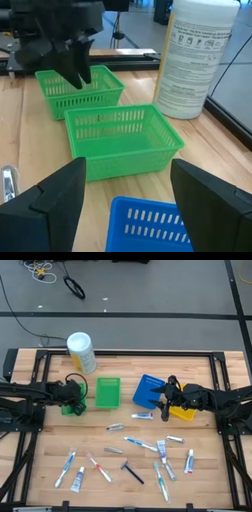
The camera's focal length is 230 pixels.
How much space is there between your fingertips and the blue bin near (x=152, y=224)? No need to be exact.
=> about 16cm
